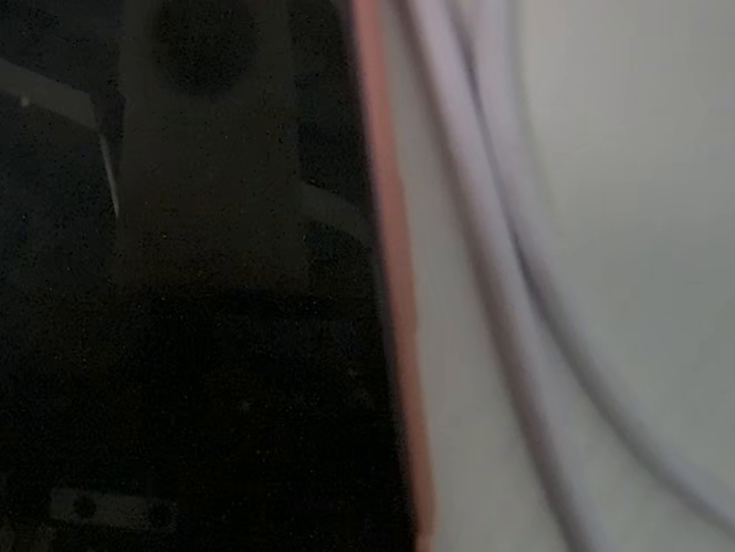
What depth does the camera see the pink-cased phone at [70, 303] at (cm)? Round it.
8 cm.
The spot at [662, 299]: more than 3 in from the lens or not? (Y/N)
Y.
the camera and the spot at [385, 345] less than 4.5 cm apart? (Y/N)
N.
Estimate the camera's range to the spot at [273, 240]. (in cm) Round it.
8 cm.
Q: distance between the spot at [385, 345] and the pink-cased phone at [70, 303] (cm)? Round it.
4 cm.
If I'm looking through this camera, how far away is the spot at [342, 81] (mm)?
82 mm.
